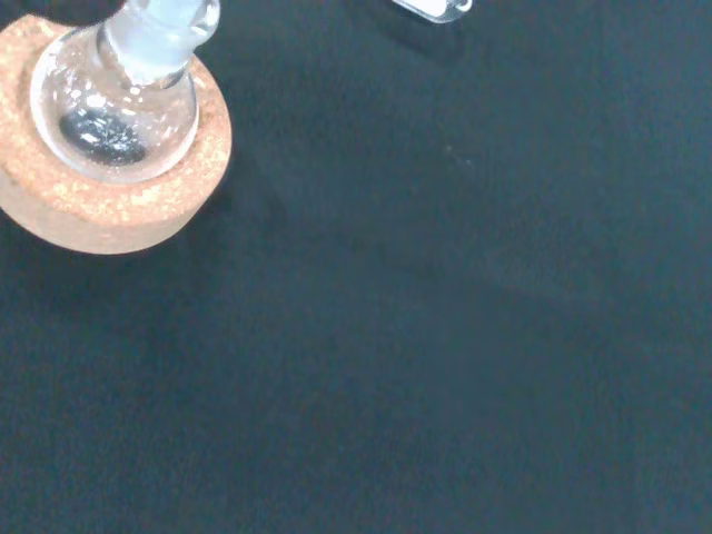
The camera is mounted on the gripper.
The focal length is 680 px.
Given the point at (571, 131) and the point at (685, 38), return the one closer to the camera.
the point at (571, 131)
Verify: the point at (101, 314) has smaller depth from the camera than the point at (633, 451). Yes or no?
yes
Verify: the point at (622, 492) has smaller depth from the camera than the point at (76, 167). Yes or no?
no
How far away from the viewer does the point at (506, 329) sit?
316 mm
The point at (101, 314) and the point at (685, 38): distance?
441 mm
